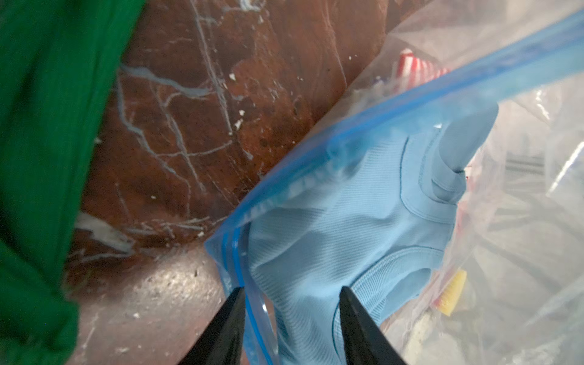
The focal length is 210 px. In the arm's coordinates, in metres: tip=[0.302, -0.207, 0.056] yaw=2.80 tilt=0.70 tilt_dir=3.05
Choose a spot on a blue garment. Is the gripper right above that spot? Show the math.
Blue garment: at (362, 233)
Where the gripper would land: (248, 252)
Gap right in the image ≈ 0.071 m
Gap up in the image ≈ 0.001 m
Image right, in the arm's axes = (cos(yaw), sin(yaw)) = (cos(2.80), sin(2.80)) = (-0.942, 0.335)
Image up, in the arm's axes = (-sin(yaw), cos(yaw)) = (-0.335, -0.942)
Move = gap right × image right + gap up × image up = 0.071 × (-0.942, 0.335) + 0.001 × (-0.335, -0.942) = (-0.067, 0.023) m
New position = tip + move = (0.302, -0.207) + (-0.067, 0.023) = (0.235, -0.184) m
Distance to move = √((-0.067)² + 0.023²) = 0.071 m
Lined up (within 0.02 m)? 0.071 ≥ 0.02, so no
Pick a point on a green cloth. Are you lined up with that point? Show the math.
Green cloth: at (64, 41)
Where the gripper would land: (248, 252)
Gap right in the image ≈ -0.055 m
Gap up in the image ≈ 0.095 m
Image right, in the arm's axes = (cos(yaw), sin(yaw)) = (cos(2.80), sin(2.80)) = (-0.942, 0.335)
Image up, in the arm's axes = (-sin(yaw), cos(yaw)) = (-0.335, -0.942)
Move = gap right × image right + gap up × image up = -0.055 × (-0.942, 0.335) + 0.095 × (-0.335, -0.942) = (0.020, -0.108) m
New position = tip + move = (0.302, -0.207) + (0.020, -0.108) = (0.322, -0.315) m
Distance to move = √(0.020² + (-0.108)²) = 0.110 m
Lined up (within 0.02 m)? 0.110 ≥ 0.02, so no
